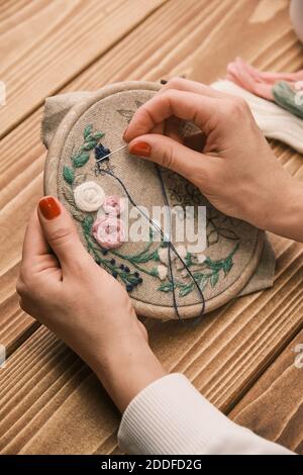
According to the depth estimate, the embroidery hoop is fifty-nine centimetres from the camera.
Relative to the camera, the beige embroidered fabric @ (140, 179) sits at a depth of sixty-one centimetres.
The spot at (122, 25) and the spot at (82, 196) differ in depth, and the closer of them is the spot at (82, 196).
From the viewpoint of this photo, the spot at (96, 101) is sixty centimetres away.
